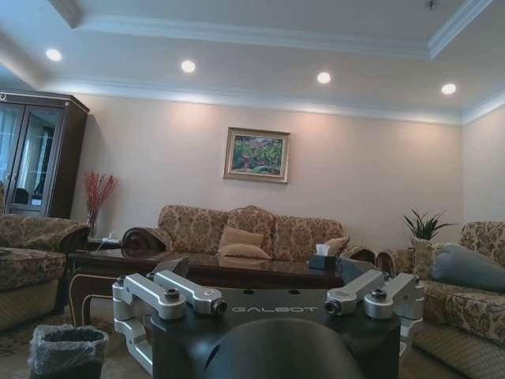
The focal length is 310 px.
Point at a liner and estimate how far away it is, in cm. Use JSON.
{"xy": [67, 347], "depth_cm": 98.6}
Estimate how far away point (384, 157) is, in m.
3.88
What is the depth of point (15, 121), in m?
3.45
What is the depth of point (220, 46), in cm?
308.1
